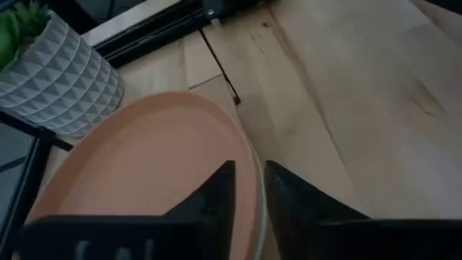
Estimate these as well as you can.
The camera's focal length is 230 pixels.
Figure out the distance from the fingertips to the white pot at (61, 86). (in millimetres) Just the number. 315
